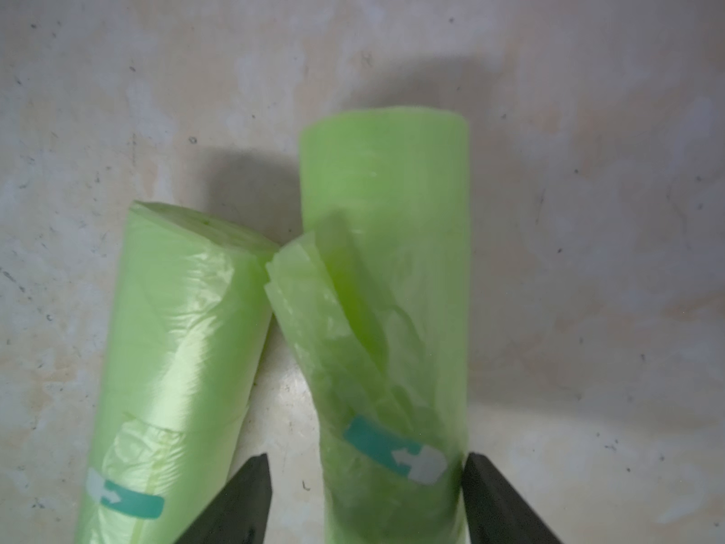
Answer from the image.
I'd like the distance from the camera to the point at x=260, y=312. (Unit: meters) 0.099m.
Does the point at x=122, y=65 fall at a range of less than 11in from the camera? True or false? True.
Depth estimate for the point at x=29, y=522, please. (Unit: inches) 7.1in.
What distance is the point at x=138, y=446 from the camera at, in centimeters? 10.1cm.
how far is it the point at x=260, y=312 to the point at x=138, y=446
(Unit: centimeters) 6.0cm.
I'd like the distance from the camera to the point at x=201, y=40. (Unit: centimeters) 12.2cm.
